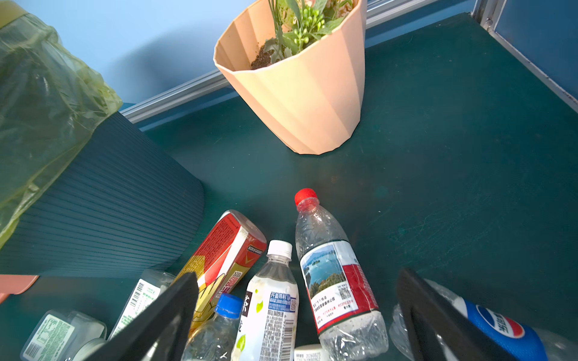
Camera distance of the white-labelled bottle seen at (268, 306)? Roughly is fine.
205 millimeters

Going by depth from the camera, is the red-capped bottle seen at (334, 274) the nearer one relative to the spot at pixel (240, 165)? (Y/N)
Y

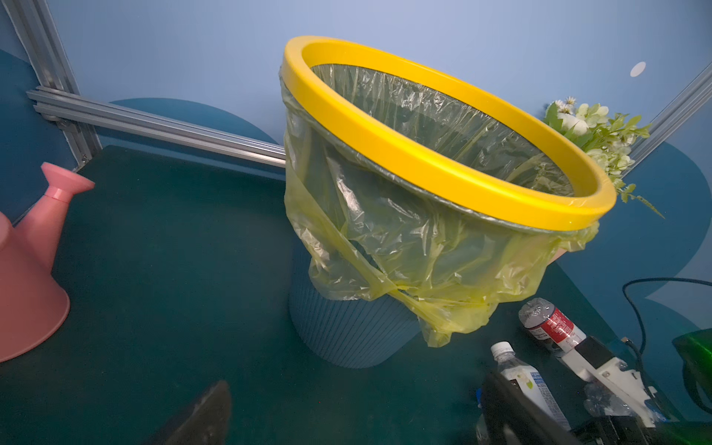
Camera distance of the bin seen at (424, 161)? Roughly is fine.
117 millimeters

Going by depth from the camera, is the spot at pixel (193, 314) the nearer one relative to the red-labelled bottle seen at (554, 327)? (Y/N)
Y

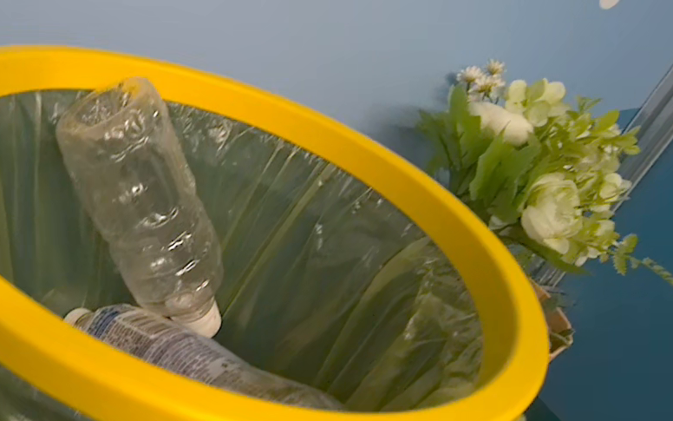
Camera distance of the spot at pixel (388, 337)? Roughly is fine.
312 millimeters

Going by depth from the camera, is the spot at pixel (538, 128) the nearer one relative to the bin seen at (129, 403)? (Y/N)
N

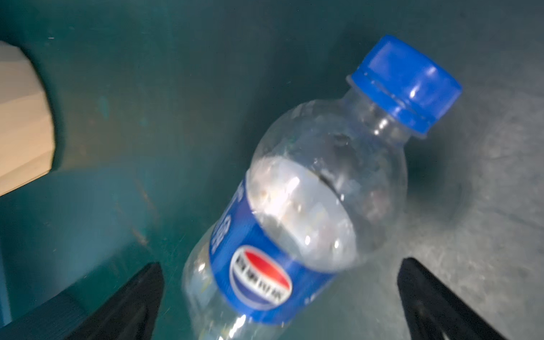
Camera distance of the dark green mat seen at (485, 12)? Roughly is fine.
86 millimeters

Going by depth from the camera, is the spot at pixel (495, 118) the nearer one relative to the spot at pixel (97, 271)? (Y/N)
Y

